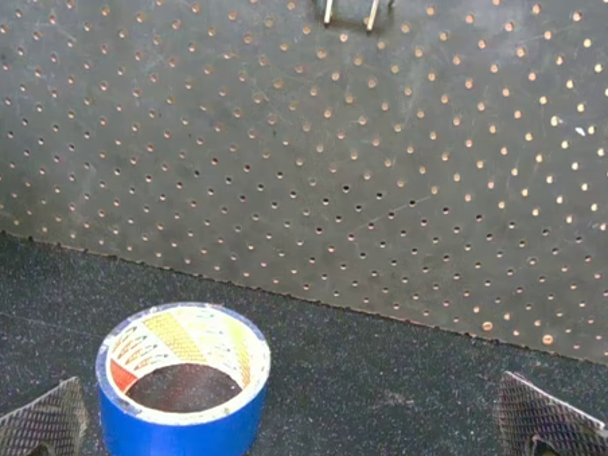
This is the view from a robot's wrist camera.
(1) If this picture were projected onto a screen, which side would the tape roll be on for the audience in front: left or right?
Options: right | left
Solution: left
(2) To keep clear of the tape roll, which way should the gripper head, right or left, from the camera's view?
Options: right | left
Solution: right
